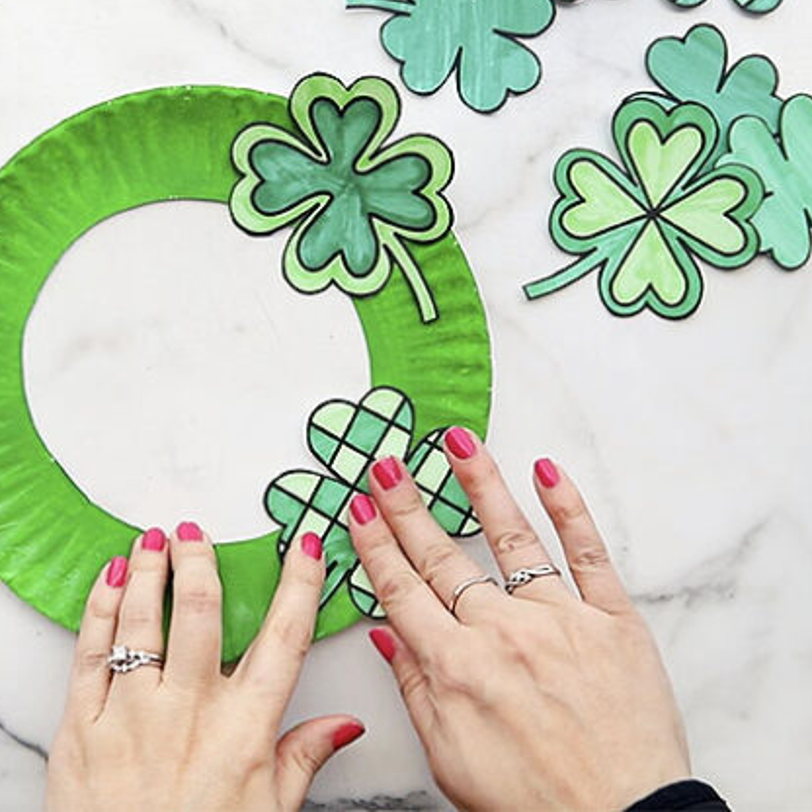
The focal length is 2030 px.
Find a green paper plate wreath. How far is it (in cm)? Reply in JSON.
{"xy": [12, 282], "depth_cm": 80.8}
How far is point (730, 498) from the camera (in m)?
0.815
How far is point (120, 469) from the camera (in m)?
0.808
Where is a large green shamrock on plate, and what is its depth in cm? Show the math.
Pixel: (344, 188)
Opposite edges: (289, 98), (436, 313)
Size in the image = √((436 - 289)² + (313 - 98)²) = 260 px
Real size ≈ 10.3 cm
Depth = focal length · real size / size in the image = 2030 · 10.3 / 260 = 80.4 cm
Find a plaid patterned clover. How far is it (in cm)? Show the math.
Pixel: (346, 479)
Opposite edges: (319, 604), (412, 405)
Size in the image = √((412 - 319)² + (604 - 405)²) = 220 px
Real size ≈ 8.7 cm
Depth = focal length · real size / size in the image = 2030 · 8.7 / 220 = 80.3 cm
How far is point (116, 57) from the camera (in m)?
0.814
